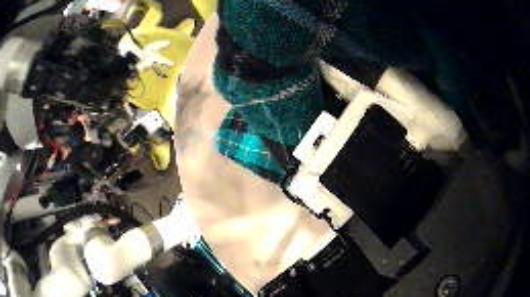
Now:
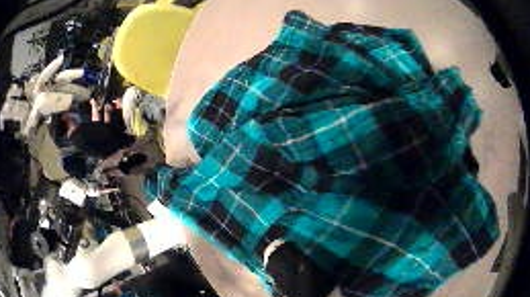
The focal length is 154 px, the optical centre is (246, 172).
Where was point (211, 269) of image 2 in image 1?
[224, 249]
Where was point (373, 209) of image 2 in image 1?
moved
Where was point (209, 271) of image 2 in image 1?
[222, 251]
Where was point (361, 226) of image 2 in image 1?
moved
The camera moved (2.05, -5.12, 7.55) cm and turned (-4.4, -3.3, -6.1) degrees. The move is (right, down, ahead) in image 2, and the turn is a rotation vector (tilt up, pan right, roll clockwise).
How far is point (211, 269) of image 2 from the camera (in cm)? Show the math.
Same point in image 1: (224, 249)
Lens distortion: too large to triangulate
Depth by eye ≈ 28.3 cm
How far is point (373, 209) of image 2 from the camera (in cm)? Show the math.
Same point in image 1: it moved, so can't triangulate
Depth by eye ≈ 7.2 cm
